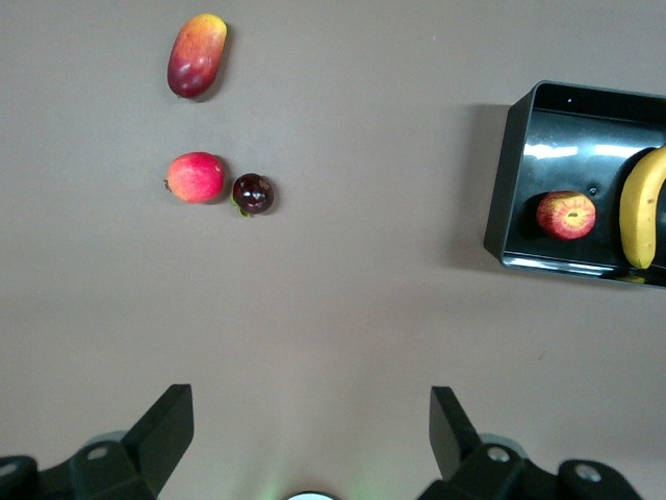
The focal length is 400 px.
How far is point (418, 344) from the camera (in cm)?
66.6
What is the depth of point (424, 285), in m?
0.649
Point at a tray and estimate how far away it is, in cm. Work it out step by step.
Position in the image: (574, 138)
Edges: (573, 275), (596, 89)
Apparent span = √((596 - 573)² + (275 - 89)²) = 187 px
Physical span ≈ 27.6 cm
Depth = focal length × physical span / apparent span = 400 × 27.6 / 187 = 59.0 cm
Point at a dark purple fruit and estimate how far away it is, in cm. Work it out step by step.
Position in the image: (253, 190)
Edges: (232, 194), (273, 194)
Apparent span = 273 - 232 = 41 px
Physical span ≈ 5.9 cm
Depth = focal length × physical span / apparent span = 400 × 5.9 / 41 = 57.6 cm
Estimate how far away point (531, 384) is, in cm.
67.1
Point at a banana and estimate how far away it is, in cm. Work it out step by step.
Position in the image: (643, 182)
Edges: (632, 264), (647, 153)
Apparent span = √((647 - 632)² + (264 - 153)²) = 112 px
Physical span ≈ 16.4 cm
Depth = focal length × physical span / apparent span = 400 × 16.4 / 112 = 58.6 cm
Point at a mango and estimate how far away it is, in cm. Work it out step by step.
Position in the image: (198, 49)
Edges: (172, 49), (220, 60)
Apparent span = √((220 - 172)² + (60 - 49)²) = 49 px
Physical span ≈ 6.5 cm
Depth = focal length × physical span / apparent span = 400 × 6.5 / 49 = 53.1 cm
